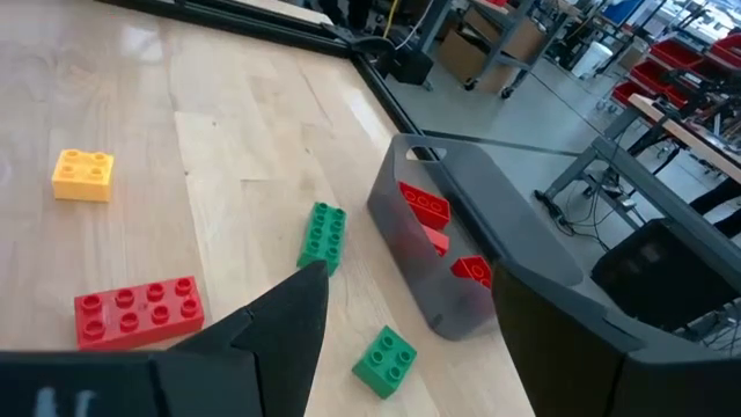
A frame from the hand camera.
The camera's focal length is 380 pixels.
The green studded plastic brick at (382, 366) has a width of 0.031 meters.
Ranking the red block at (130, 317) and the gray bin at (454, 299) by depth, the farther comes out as the gray bin.
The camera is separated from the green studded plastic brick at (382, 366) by 0.263 meters.
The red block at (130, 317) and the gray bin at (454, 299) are 0.224 meters apart.
